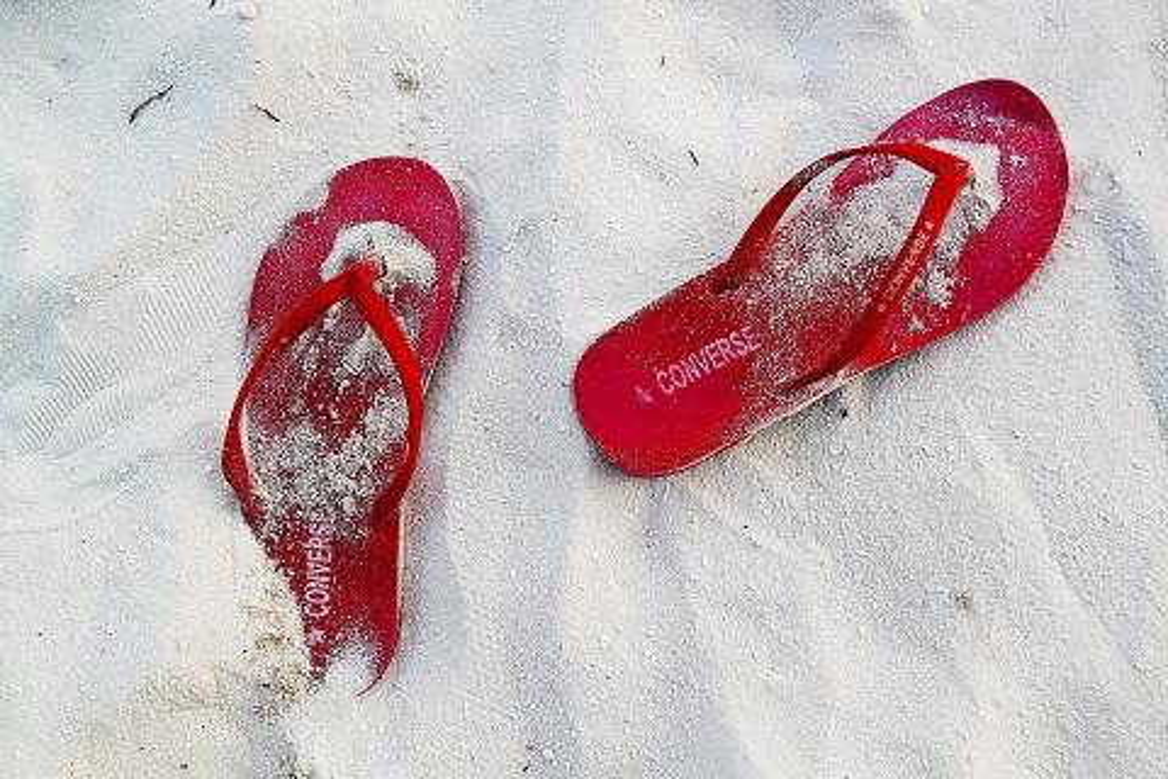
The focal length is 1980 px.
The z-distance from the camera to the white printed logo located at (704, 361) is 92.8 cm.
The longest side of the white printed logo located at (704, 361) is approximately 6.2 cm.
Of the red strap located at (300, 324) and the red flip flop located at (346, 393), the one you would call bigger is the red flip flop.
Measured across, the red strap located at (300, 324) comes to 7.9 cm.
The width of the red flip flop located at (346, 393) is 8.4 cm.
